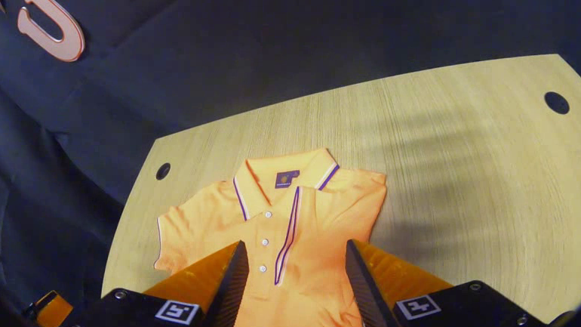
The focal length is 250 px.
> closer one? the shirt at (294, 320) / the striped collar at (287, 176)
The shirt
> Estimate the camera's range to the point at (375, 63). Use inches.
14.0 in
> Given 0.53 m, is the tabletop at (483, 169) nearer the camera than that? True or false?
True
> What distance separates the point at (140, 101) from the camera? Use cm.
50.6 cm
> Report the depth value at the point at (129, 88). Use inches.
17.8 in
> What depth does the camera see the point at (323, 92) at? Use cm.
44.2 cm
